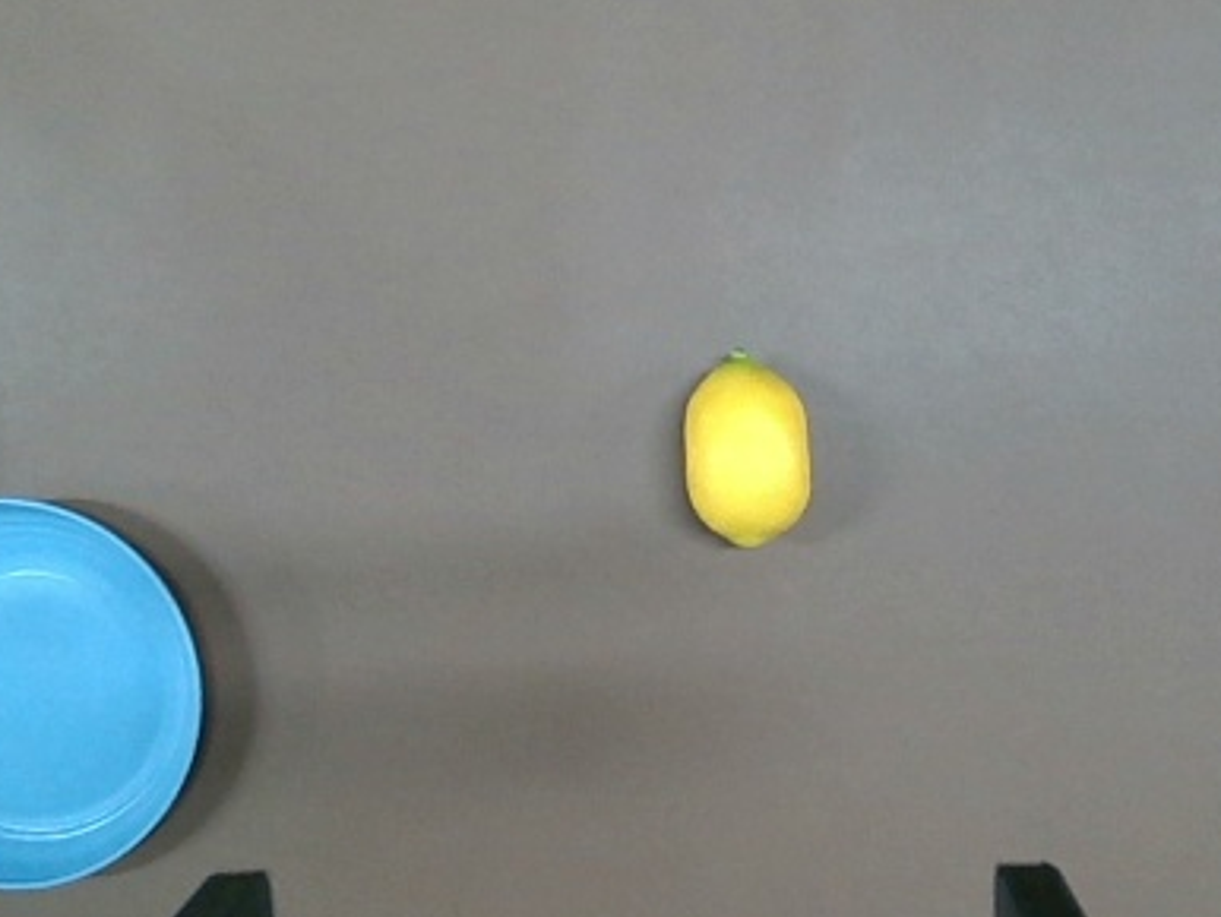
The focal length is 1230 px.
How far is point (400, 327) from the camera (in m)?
0.616
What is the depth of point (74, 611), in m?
0.617
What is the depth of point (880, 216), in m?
0.605
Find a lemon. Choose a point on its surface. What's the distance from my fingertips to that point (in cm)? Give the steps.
Where the fingertips would meet: at (638, 884), depth ~ 16.4 cm
Lemon: at (744, 415), depth ~ 55.1 cm
Forward = object depth - fingertip depth = 55.1 - 16.4 = 38.7 cm
Right of the fingertips ~ 2.2 cm
Down from the fingertips ~ -7.0 cm
Straight-line distance = sqrt(forward**2 + right**2 + down**2) = sqrt(38.7**2 + 2.2**2 + (-7.0)**2) = 39.4 cm
